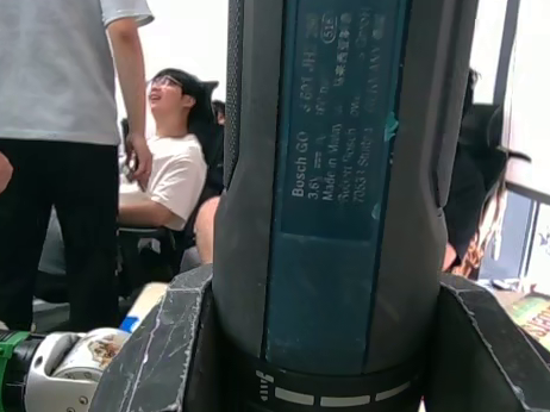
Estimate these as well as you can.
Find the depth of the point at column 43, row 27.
It's about 111.1 centimetres away.
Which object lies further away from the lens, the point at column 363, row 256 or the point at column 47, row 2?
I'd go with the point at column 47, row 2.
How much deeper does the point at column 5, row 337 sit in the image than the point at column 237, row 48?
by 24.4 centimetres
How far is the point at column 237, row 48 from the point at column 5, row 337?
~32.0 centimetres
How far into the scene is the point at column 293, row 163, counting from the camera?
It's about 6.3 centimetres away.
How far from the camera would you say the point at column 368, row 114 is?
6.1 centimetres or so.
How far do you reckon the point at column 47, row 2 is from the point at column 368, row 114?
Somewhere around 125.6 centimetres.
